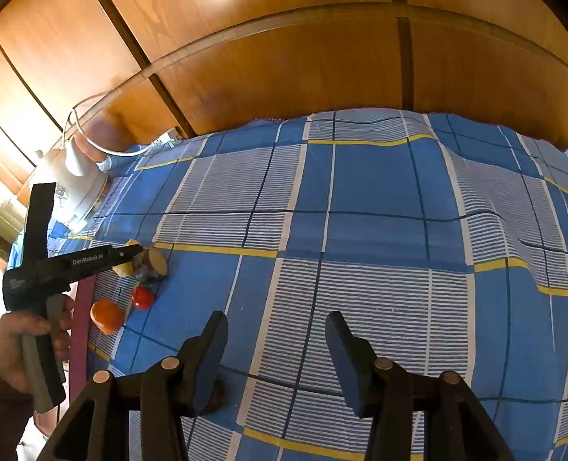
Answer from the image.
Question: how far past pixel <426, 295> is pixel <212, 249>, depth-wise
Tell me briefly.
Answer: About 8.0 centimeters.

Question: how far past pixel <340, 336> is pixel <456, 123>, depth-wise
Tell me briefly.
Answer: About 16.9 centimeters.

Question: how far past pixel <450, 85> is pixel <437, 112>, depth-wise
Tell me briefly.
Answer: About 4.1 centimeters.

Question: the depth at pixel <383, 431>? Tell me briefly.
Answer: Close to 4.2 centimeters.

